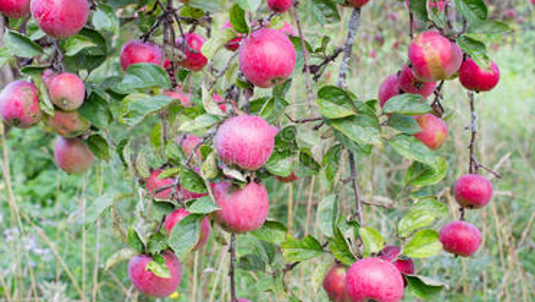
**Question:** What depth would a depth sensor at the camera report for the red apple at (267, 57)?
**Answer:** 37.9in from the camera.

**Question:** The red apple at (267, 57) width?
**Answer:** Just about 2.4in.

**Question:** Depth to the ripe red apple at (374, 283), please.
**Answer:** Close to 38.8in.

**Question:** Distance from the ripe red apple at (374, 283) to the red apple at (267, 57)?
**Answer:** My estimate is 10.3in.

